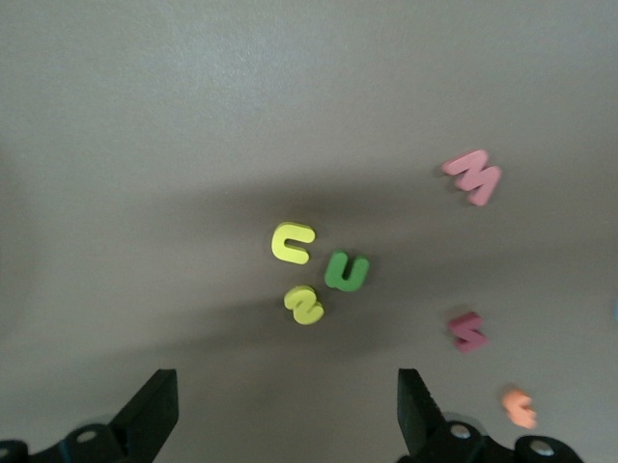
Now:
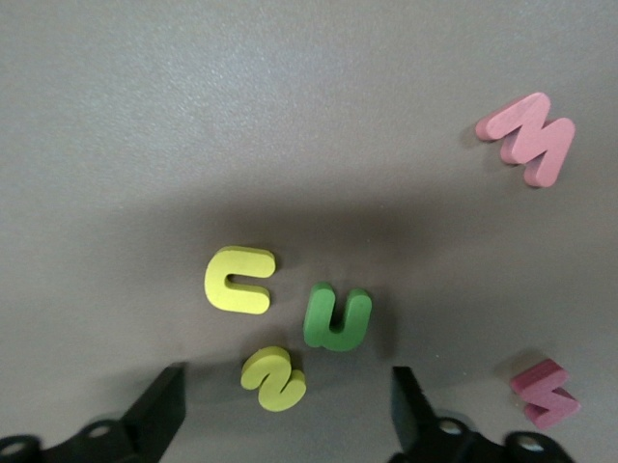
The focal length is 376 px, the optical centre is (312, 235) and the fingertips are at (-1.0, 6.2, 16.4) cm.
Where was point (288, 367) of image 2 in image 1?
[313, 298]
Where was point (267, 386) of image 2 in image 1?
[300, 308]
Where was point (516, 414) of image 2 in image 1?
[447, 343]
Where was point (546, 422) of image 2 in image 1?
[466, 349]
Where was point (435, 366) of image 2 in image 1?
[402, 308]
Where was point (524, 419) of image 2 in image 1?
[453, 347]
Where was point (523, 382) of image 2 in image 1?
[455, 323]
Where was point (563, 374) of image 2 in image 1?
[479, 319]
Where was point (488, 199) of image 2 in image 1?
[445, 209]
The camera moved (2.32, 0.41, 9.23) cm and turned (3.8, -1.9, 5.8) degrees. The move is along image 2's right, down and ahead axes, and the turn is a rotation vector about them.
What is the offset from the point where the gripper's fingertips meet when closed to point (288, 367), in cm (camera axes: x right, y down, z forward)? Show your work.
Match in image 1: (313, 298)
Lens distortion: small
With the camera's turn undone = (313, 298) rotated by (-3.8, 1.9, -5.8) degrees = (333, 323)
Disparity in x = 333 - 288 = 45 px
Pixels from centre = 333 - 312 = 21 px
Depth = (focal length × move right - pixels from centre × move ahead) / disparity = (376 × 2.32 - 21 × 9.23) / 45 = (872.32 - 193.83) / 45 = 678.49 / 45 = 15.1 cm
Right of the camera = (x - centre x) × depth / focal length = (288 - 312) × 15.1 / 376 = -1.0 cm
Down from the camera = (y - centre y) × depth / focal length = (367 - 235) × 15.1 / 376 = 5.3 cm
From the fingertips = (right, down, depth) - fingertips = (-1.0, 5.3, 15.1) - (-1.0, 6.2, 16.4) = (0.0, -0.9, -1.3) cm
Between the fingers? yes
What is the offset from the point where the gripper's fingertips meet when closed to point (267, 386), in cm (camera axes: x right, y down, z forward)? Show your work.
Match in image 1: (300, 308)
Lens distortion: small
With the camera's turn undone = (300, 308) rotated by (-3.8, 1.9, -5.8) degrees = (321, 334)
Disparity in x = 321 - 267 = 54 px
Pixels from centre = 321 - 312 = 9 px
Depth = (focal length × move right - pixels from centre × move ahead) / disparity = (376 × 2.32 - 9 × 9.23) / 54 = (872.32 - 83.07) / 54 = 789.25 / 54 = 14.6 cm
Right of the camera = (x - centre x) × depth / focal length = (267 - 312) × 14.6 / 376 = -1.7 cm
Down from the camera = (y - centre y) × depth / focal length = (386 - 235) × 14.6 / 376 = 5.9 cm
From the fingertips = (right, down, depth) - fingertips = (-1.7, 5.9, 14.6) - (-1.0, 6.2, 16.4) = (-0.7, -0.3, -1.8) cm
Between the fingers? yes
